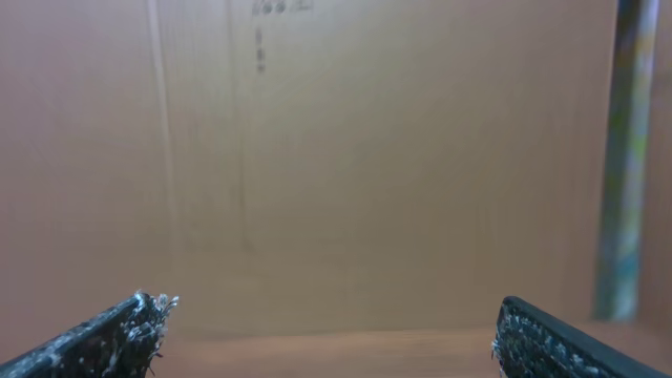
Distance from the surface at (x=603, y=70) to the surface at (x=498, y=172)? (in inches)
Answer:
Approx. 9.9 inches.
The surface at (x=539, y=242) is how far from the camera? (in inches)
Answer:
Approx. 25.4 inches.
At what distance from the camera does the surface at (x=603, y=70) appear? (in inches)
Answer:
Approx. 23.5 inches.
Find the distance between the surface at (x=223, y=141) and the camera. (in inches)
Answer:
Approx. 25.1 inches.
